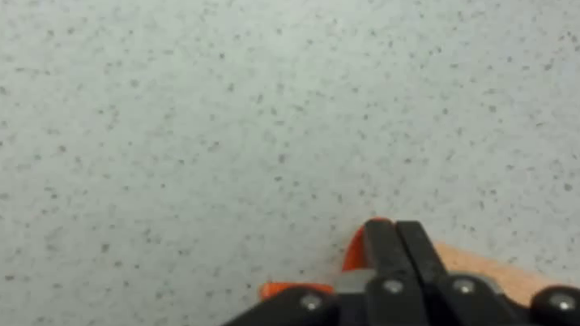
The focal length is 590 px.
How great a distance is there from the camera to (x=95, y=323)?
0.175 metres

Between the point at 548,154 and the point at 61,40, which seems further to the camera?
the point at 548,154

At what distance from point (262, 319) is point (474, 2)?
12.9 centimetres

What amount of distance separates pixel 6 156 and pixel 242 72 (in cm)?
7.3

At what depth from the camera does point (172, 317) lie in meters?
0.179

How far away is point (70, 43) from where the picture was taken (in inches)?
6.85

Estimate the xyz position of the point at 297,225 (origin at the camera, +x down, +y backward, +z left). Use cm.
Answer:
(1.9, -18.4, -0.2)

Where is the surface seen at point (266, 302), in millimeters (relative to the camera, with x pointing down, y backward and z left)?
(28, -119, 5)

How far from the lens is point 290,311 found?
0.116 meters

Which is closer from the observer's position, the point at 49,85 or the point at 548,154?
the point at 49,85

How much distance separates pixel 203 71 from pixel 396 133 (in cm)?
6.3

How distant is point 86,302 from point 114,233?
0.072 ft

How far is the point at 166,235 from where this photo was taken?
0.178 metres

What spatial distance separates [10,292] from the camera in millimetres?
172

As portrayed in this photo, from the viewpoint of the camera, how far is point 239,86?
18.1cm

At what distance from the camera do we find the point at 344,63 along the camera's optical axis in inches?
7.29

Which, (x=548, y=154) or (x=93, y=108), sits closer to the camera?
(x=93, y=108)
